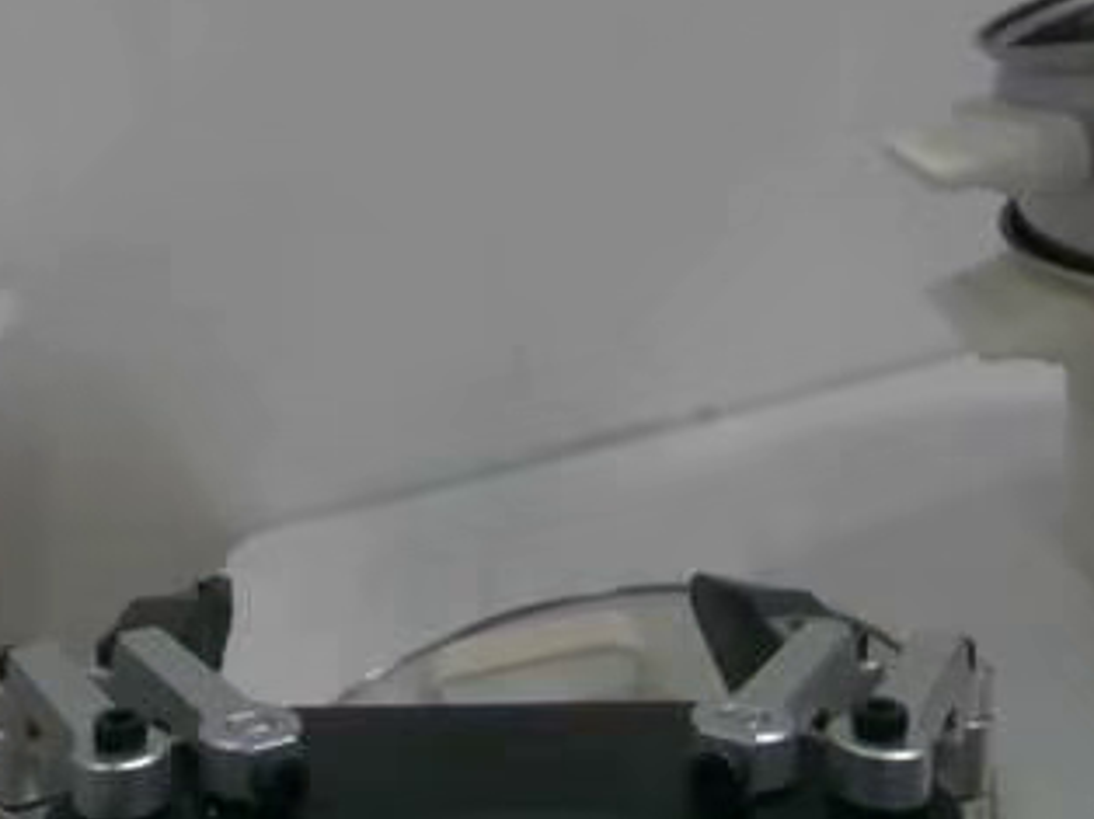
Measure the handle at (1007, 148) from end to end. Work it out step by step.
Actual span ≈ 6.9 cm
Edges: (890, 136), (1091, 157)
Span in pixels = sqrt((1091 - 890)^2 + (157 - 136)^2) = 202 px
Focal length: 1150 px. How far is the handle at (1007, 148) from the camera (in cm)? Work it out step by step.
Distance = focal length * actual span / span in pixels = 1150 * 6.9 / 202 = 39.3 cm
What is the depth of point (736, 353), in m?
0.722
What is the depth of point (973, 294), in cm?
41.3
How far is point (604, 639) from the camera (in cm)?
41.0
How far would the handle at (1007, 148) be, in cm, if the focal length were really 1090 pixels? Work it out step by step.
Distance = focal length * actual span / span in pixels = 1090 * 6.9 / 202 = 37.2 cm
